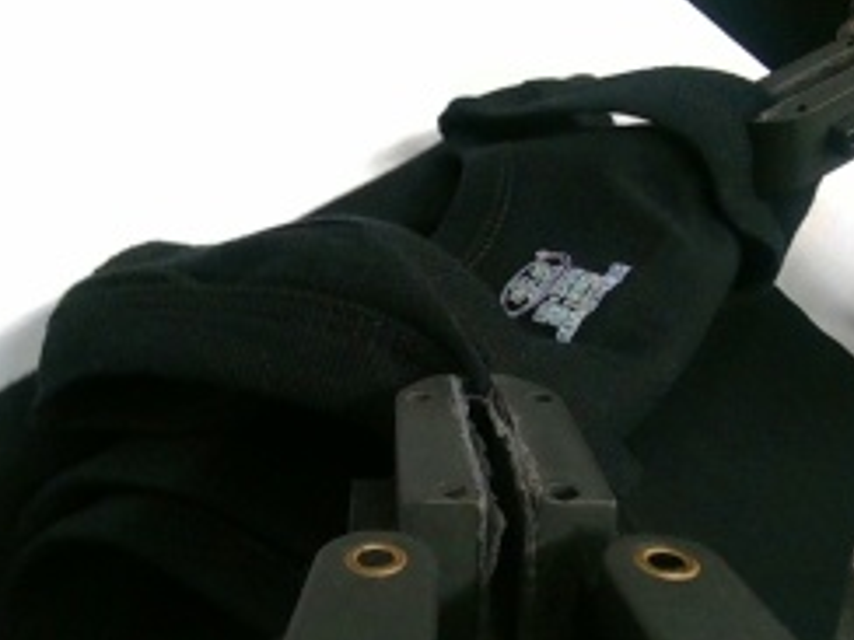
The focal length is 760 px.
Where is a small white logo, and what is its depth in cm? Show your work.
Position in the image: (565, 295)
Opposite edges: (534, 261), (593, 311)
Span in the image = √((593 − 534)² + (311 − 261)²) = 77 px
Real span ≈ 2.0 cm
Distance from the camera = focal length × real span ÷ span in the image = 760 × 2.0 ÷ 77 = 19.7 cm
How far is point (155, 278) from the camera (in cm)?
13.8
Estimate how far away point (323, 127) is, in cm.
25.5
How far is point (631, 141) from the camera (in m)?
0.209
